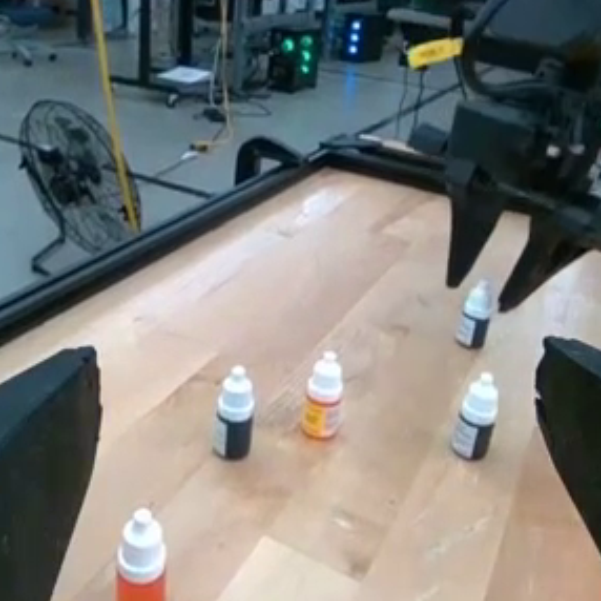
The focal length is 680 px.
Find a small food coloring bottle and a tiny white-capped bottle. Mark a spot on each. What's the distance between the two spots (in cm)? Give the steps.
Small food coloring bottle: pixel (322, 412), depth ≈ 36.4 cm
Tiny white-capped bottle: pixel (471, 335), depth ≈ 46.5 cm
Difference in the image plane ≈ 11.6 cm
Depth difference = 46.5 − 36.4 = 10.1 cm
Distance = √(difference in the image plane² + depth difference²) = √(11.6² + 10.1²) = 15.4 cm
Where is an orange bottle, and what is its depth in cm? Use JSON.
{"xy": [141, 560], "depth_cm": 25.3}
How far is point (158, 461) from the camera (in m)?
0.349
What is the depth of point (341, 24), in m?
4.458
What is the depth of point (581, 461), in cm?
9.3
